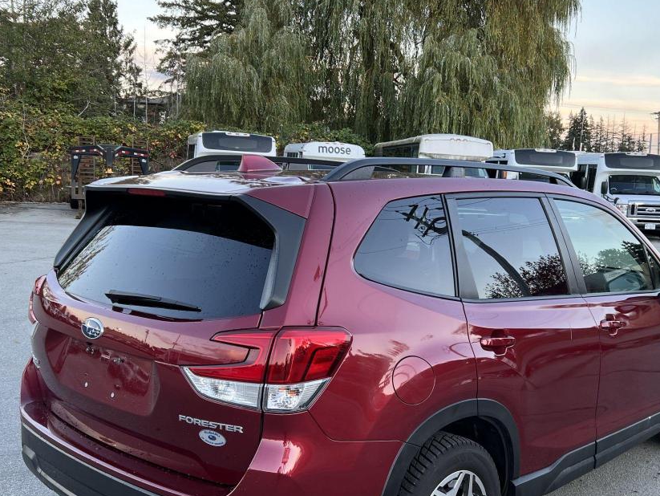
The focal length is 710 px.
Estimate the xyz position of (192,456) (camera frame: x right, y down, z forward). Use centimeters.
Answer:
(-46, 70, 240)

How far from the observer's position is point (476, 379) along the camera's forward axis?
268 centimetres

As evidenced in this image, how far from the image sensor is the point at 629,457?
4345 millimetres

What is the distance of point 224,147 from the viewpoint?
19279 millimetres

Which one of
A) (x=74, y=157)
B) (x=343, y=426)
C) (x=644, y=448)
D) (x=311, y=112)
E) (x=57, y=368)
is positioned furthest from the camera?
(x=311, y=112)

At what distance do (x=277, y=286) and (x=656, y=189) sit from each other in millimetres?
22753

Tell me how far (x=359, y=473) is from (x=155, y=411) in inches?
29.2

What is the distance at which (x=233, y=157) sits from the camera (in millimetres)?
3972

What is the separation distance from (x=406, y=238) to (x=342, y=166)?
0.40 meters

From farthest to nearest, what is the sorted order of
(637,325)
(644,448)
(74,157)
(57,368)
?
(74,157) → (644,448) → (637,325) → (57,368)

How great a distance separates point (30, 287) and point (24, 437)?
7047mm

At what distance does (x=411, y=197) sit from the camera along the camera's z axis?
284 centimetres

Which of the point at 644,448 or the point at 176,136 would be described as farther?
the point at 176,136

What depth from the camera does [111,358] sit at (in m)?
2.64

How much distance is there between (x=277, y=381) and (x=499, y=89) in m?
23.3

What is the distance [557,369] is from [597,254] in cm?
86

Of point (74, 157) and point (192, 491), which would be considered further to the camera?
point (74, 157)

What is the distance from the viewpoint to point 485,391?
2.71 m

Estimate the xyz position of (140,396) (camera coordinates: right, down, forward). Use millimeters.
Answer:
(-662, 525, 2531)

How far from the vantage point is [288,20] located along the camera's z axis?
2617 cm

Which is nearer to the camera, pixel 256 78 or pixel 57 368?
pixel 57 368

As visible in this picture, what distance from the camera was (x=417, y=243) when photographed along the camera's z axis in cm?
277

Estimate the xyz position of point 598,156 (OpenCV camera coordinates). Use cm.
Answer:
(920, -313, 2387)
